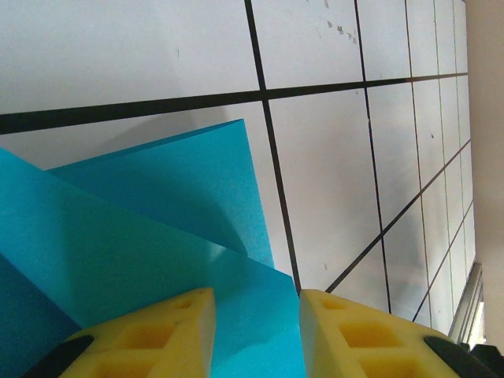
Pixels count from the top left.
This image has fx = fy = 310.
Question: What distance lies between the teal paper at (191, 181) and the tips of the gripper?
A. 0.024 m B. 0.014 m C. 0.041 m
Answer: C. 0.041 m

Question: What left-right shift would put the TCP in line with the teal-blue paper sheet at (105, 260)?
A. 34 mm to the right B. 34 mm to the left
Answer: B. 34 mm to the left

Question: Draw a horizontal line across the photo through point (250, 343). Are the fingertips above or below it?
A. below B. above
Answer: B. above

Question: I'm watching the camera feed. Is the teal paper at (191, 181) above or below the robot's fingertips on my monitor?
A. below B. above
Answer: B. above

